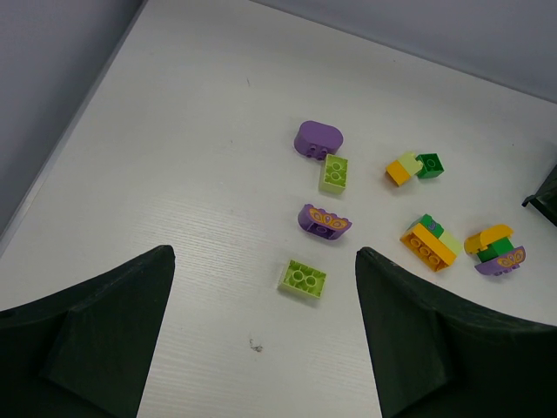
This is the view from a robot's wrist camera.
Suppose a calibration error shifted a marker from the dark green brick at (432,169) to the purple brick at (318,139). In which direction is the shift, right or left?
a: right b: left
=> b
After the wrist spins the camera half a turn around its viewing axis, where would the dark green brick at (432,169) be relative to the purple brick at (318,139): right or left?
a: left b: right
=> a
